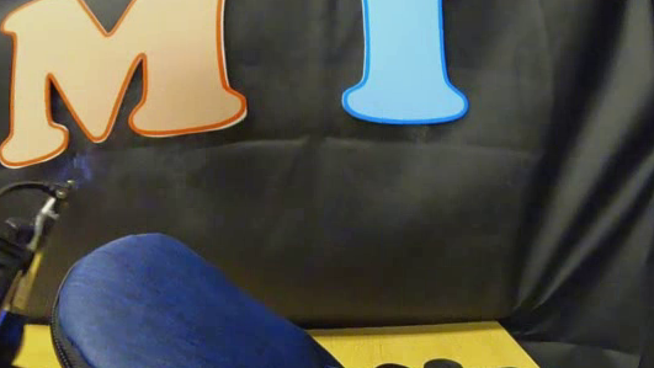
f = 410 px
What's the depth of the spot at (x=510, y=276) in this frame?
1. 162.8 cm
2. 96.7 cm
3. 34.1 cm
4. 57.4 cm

4

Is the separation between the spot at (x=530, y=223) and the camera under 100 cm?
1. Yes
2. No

1

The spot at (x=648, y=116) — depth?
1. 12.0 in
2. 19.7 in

2

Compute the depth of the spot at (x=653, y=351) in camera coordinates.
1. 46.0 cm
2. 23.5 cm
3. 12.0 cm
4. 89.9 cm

1

